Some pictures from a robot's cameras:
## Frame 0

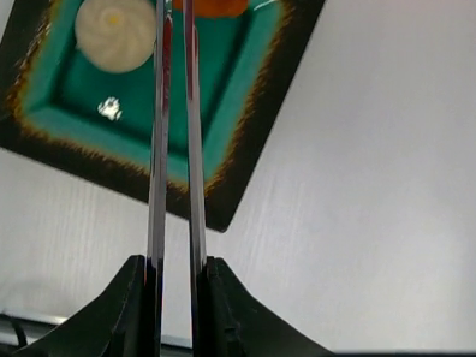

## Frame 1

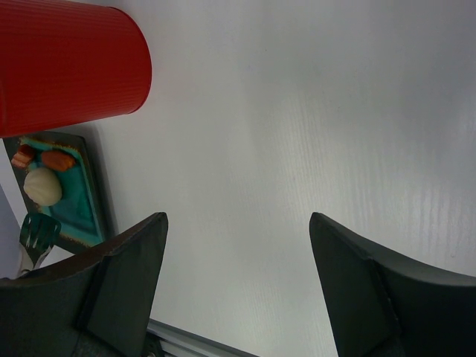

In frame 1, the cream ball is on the left.
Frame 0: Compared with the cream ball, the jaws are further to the right in the image.
